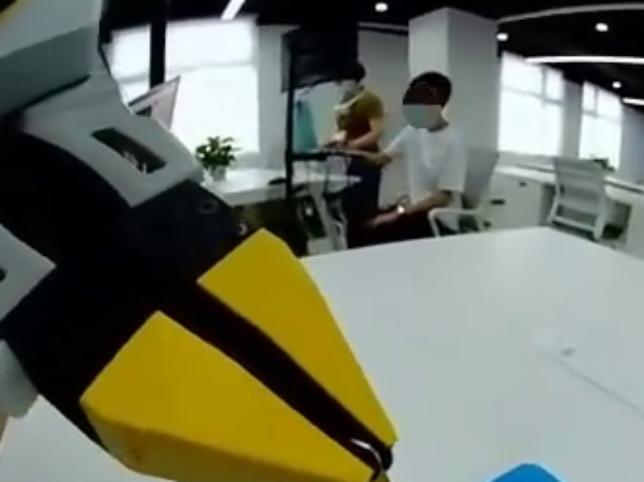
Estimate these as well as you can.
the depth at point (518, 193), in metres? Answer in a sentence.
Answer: From the lens, point (518, 193) is about 2.881 m away.
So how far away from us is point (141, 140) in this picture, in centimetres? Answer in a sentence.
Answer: Point (141, 140) sits 9.0 cm from the camera.
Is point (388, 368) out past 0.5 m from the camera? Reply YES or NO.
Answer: NO
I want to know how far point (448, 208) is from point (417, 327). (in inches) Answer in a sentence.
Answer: The vector from point (448, 208) to point (417, 327) has a length of 60.9 in.
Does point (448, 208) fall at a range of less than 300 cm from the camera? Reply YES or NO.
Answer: YES
